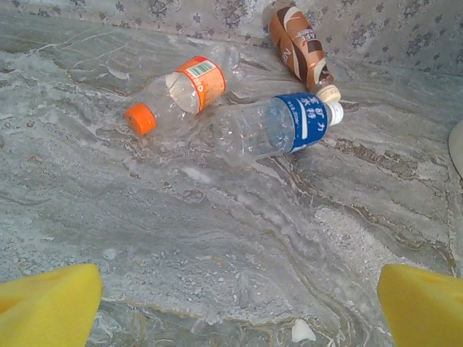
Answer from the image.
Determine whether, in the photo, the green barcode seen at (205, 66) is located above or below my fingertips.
above
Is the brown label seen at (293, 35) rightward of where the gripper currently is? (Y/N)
Y
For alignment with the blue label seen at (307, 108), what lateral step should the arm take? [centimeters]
7.5 centimeters right
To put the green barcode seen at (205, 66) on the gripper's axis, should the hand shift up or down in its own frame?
up
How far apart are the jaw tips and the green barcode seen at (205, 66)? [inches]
10.8 inches
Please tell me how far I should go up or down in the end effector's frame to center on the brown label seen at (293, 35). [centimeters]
7.6 centimeters up
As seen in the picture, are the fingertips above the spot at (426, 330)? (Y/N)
Y
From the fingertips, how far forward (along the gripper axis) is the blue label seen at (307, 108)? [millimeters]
242 millimeters
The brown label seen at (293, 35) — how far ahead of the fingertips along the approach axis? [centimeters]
38.8 centimeters
